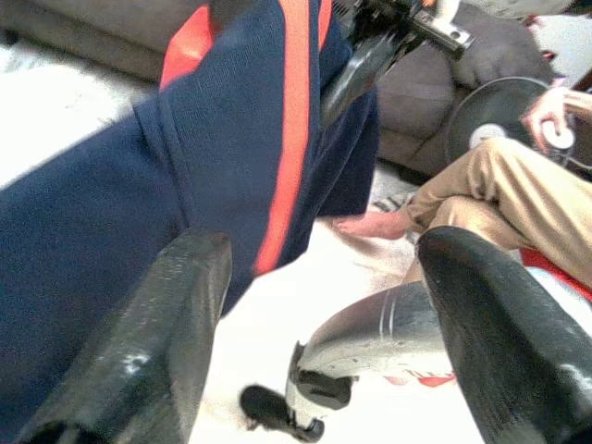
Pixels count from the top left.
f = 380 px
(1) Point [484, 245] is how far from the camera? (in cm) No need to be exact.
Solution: about 8 cm
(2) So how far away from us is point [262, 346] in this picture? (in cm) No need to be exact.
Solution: about 85 cm
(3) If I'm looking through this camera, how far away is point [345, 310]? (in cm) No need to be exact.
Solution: about 43 cm
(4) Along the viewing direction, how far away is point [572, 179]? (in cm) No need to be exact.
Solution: about 77 cm
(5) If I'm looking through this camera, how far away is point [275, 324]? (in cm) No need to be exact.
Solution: about 89 cm
